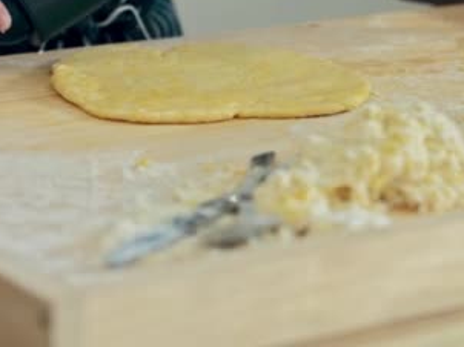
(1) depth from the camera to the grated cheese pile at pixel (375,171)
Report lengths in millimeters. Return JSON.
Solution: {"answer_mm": 1547}
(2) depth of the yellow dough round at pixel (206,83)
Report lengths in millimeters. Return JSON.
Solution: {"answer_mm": 1855}
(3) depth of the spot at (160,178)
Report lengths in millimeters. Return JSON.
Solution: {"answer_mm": 1619}
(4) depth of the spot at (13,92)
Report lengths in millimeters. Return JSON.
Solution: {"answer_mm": 1847}
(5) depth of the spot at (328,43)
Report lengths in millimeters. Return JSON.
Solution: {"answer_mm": 2025}
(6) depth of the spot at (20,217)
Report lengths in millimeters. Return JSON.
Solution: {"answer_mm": 1536}
